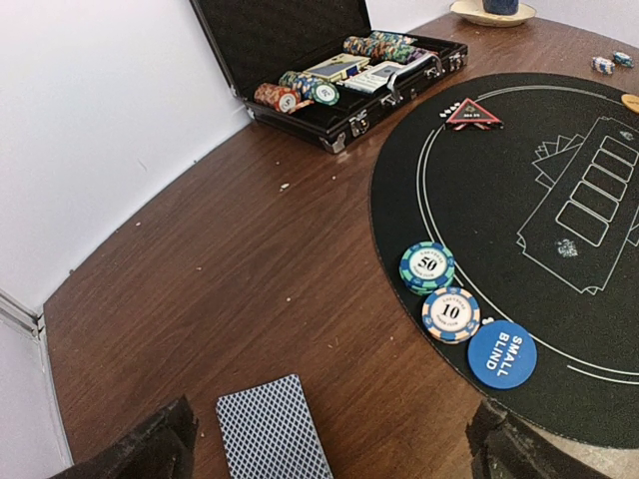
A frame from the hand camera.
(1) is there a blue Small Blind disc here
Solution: Yes.
